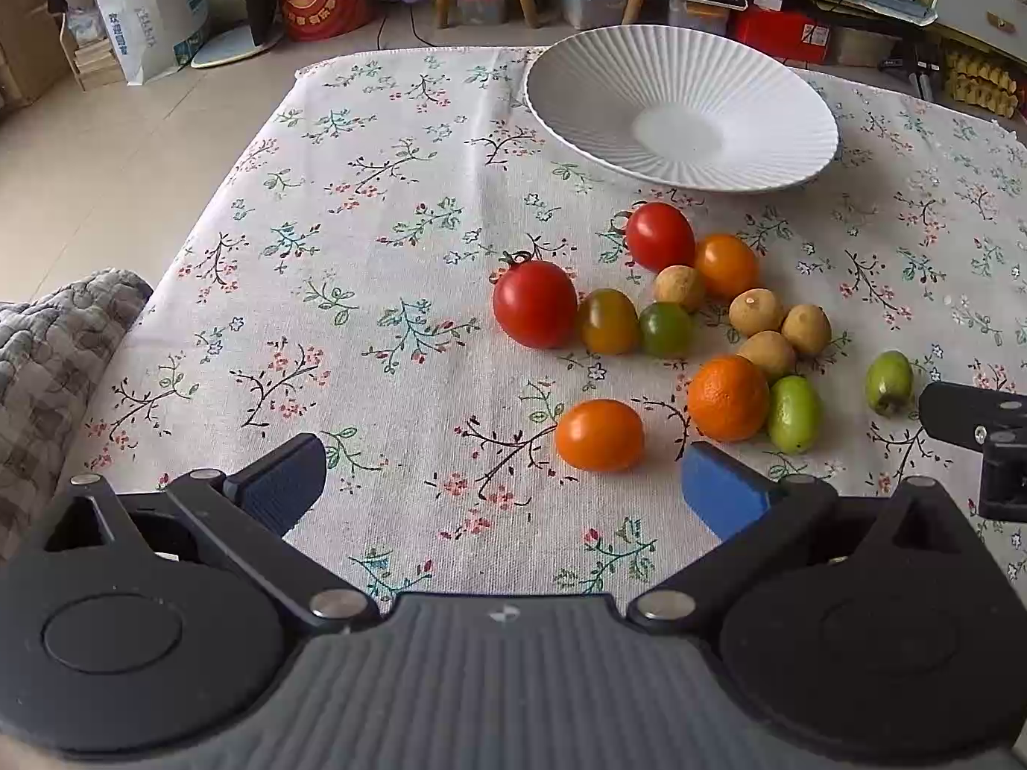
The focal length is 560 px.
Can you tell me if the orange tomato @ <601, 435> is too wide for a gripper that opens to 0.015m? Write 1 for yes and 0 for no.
1
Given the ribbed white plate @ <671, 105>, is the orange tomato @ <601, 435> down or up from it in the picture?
down
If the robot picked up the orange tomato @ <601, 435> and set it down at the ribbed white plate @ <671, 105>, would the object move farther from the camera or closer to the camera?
farther
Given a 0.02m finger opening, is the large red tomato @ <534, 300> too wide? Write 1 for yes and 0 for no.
1
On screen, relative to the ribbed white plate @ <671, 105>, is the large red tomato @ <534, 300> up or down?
down
